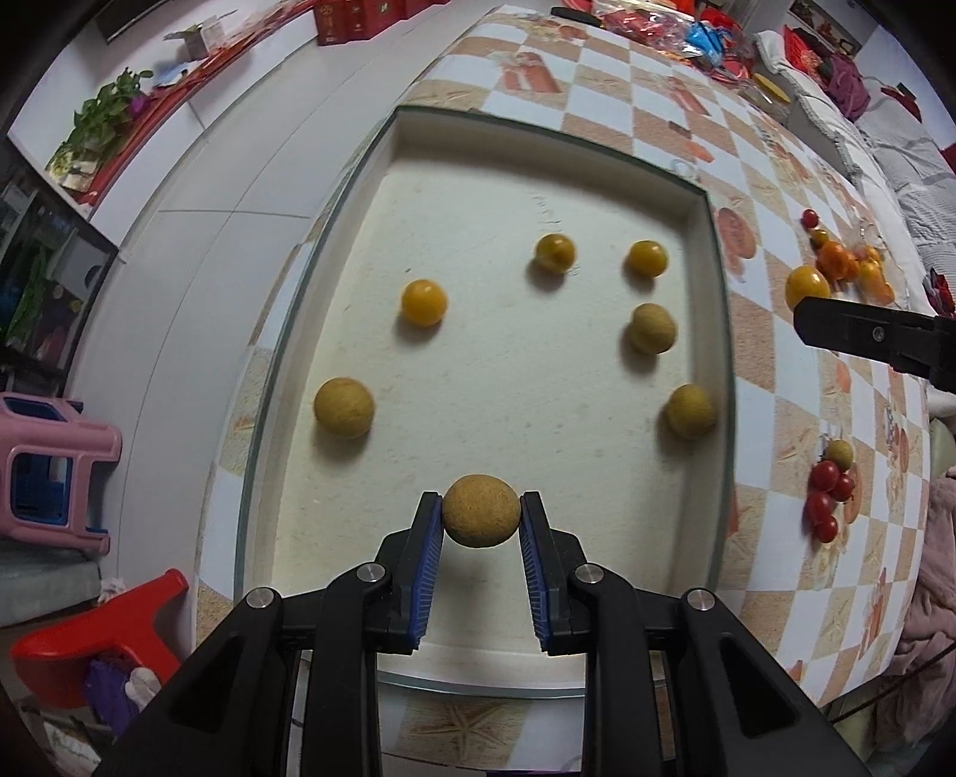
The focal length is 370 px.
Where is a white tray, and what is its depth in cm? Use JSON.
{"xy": [529, 387], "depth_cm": 17.3}
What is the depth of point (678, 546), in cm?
16.8
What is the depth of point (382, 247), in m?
0.18
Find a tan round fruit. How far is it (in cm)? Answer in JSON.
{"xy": [479, 505], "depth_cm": 10.8}
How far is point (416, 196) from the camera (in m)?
0.19
